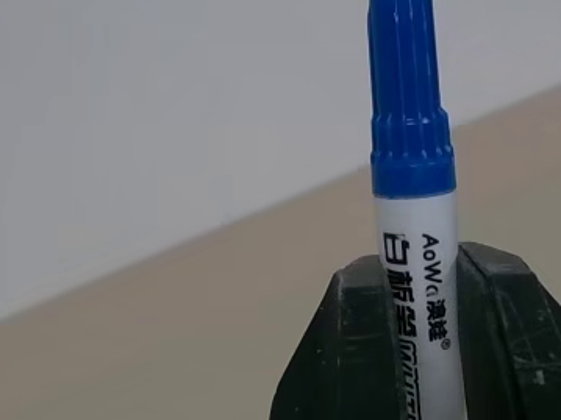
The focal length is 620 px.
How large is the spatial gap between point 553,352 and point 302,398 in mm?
29

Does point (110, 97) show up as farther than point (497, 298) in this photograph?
Yes

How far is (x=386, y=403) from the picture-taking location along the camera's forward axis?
0.063 m

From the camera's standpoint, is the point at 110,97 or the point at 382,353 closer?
the point at 382,353

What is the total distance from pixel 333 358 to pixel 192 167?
0.533m

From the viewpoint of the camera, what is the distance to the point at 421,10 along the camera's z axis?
8.8 centimetres

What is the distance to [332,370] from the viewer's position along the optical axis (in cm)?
6.8

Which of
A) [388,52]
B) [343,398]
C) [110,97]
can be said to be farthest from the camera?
[110,97]

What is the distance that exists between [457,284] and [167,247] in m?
0.537

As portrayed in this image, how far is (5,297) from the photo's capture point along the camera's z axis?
58.8 centimetres

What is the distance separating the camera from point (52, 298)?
1.965ft

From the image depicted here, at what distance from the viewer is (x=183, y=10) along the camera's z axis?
0.546m

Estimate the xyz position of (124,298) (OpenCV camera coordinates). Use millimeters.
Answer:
(-132, 77, 549)

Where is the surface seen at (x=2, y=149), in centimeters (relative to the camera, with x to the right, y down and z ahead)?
(-23.1, -5.1, 54.5)

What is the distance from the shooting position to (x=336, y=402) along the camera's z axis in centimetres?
6.5

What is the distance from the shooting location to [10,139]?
544mm

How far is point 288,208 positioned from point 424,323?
510 millimetres

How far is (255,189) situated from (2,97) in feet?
0.760

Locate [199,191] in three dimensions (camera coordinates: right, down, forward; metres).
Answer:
(-0.076, -0.018, 0.602)

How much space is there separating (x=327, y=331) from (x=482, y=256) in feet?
0.095

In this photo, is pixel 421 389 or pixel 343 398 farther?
pixel 421 389

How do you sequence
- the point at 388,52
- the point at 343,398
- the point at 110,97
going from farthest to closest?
the point at 110,97
the point at 388,52
the point at 343,398

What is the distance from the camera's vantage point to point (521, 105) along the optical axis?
2.165 feet
